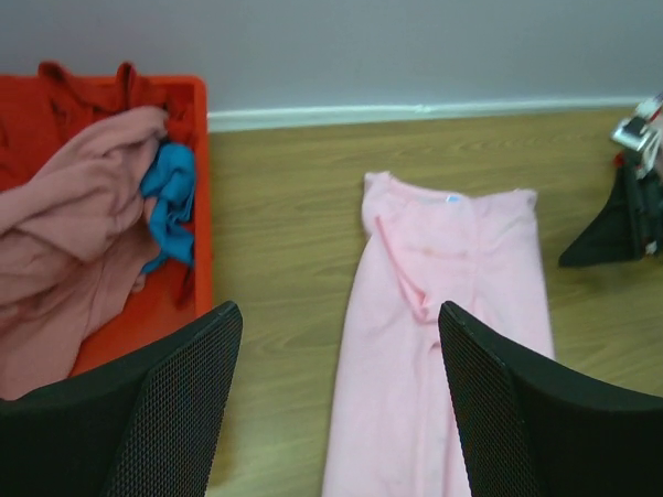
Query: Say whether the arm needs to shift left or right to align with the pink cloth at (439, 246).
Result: right
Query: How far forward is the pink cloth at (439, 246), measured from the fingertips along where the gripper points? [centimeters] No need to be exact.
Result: 27 centimeters
